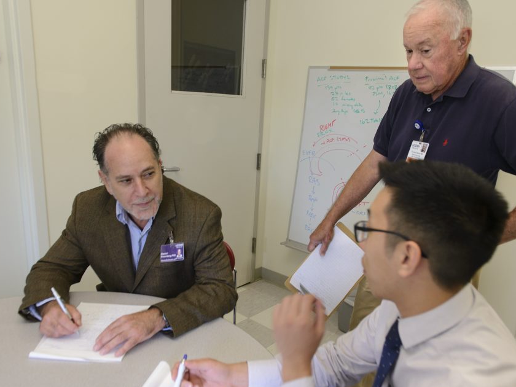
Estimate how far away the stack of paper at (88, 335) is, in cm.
113.4
